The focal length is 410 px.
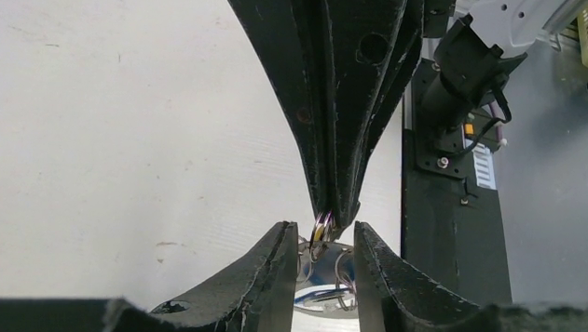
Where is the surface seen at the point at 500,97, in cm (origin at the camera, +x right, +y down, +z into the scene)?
(23.6, -7.9, 44.4)

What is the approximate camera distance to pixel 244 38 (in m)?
0.536

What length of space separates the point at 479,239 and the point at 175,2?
48.1cm

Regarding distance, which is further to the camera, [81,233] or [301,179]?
[301,179]

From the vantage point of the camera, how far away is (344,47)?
0.112 meters

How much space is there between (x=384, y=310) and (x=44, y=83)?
0.475 metres

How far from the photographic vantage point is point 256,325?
0.069m

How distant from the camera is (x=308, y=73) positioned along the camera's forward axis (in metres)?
0.122

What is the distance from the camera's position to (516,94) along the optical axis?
0.605 meters

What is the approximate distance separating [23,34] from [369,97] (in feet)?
1.592

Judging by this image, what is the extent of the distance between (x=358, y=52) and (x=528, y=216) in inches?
18.74

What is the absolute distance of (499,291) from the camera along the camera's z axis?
42.1cm

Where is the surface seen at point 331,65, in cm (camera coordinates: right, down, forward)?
(1.1, -2.9, 11.8)

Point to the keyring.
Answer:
(331, 292)

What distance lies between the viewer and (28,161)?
0.396 metres

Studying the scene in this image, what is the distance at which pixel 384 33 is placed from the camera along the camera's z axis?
0.347 ft

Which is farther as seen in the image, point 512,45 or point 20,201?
point 512,45

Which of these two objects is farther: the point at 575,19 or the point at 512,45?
the point at 575,19
